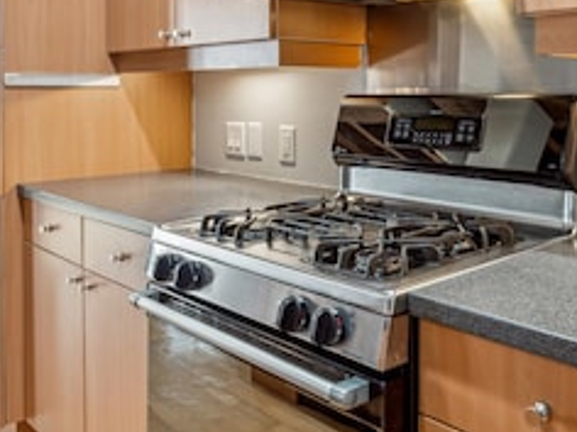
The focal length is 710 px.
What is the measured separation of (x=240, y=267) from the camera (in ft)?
4.85

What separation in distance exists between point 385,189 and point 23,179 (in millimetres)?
1301

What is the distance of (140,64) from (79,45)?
215 mm

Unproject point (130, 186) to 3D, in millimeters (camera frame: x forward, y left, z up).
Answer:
(2505, 502, 110)

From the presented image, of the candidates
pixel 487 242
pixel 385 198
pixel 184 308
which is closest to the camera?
pixel 487 242

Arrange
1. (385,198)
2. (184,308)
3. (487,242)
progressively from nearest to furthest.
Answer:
(487,242) → (184,308) → (385,198)

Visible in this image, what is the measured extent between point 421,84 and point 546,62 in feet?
1.36

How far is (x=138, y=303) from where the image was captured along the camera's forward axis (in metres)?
1.78

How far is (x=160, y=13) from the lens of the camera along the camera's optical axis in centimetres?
234

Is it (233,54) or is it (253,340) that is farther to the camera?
(233,54)

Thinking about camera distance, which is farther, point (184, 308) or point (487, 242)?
point (184, 308)

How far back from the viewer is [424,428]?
117 centimetres

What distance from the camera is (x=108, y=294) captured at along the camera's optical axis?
208 cm

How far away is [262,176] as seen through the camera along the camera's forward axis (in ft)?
8.54

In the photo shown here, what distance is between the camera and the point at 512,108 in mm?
1596

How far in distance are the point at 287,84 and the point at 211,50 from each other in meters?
0.33

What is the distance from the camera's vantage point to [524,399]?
1.00 meters

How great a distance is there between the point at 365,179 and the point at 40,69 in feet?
3.96

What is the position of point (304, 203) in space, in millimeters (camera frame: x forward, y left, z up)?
(1939, -53, 38)

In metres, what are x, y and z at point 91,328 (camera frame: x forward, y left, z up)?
(2.19, 0.53, -0.30)

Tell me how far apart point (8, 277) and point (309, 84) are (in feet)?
3.94

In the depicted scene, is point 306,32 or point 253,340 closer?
point 253,340

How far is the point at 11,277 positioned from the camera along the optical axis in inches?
103
